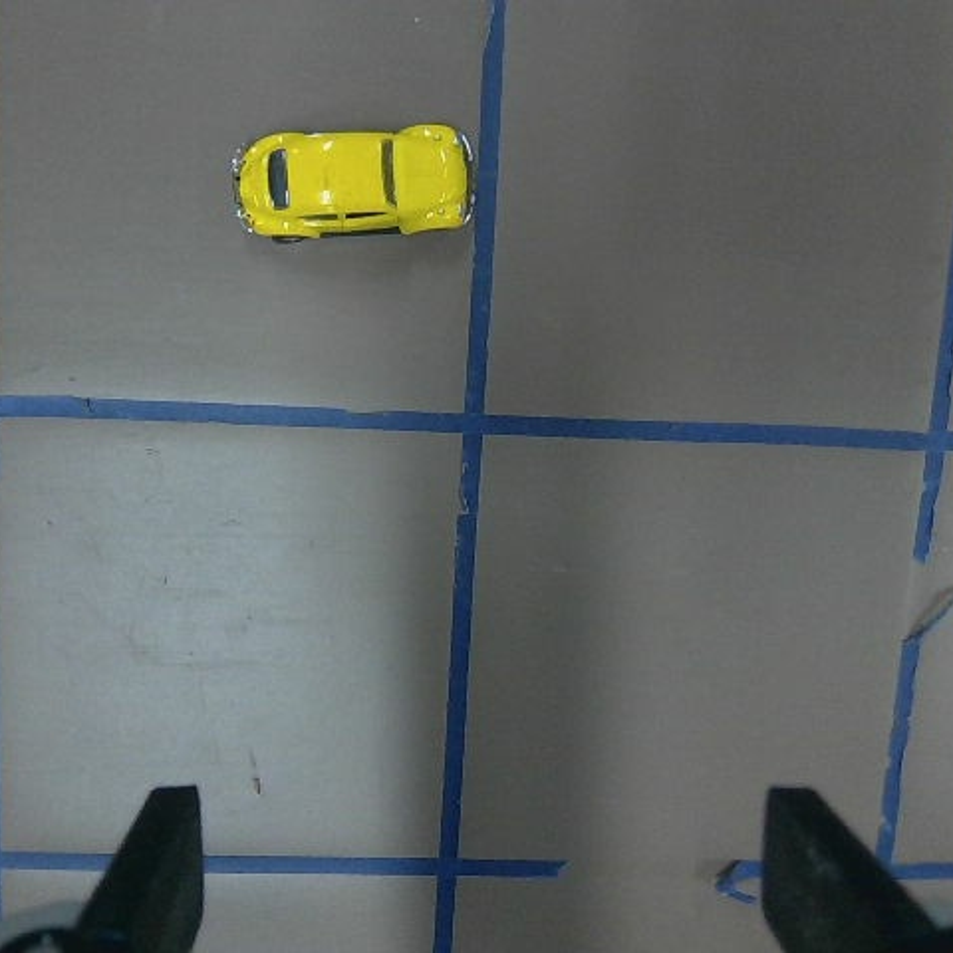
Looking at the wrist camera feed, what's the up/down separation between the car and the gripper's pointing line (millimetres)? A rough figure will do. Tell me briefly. A correction of 163mm up.
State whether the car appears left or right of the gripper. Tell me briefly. Left, no doubt.
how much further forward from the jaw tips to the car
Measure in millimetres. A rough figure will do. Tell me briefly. 272mm from the fingertips.
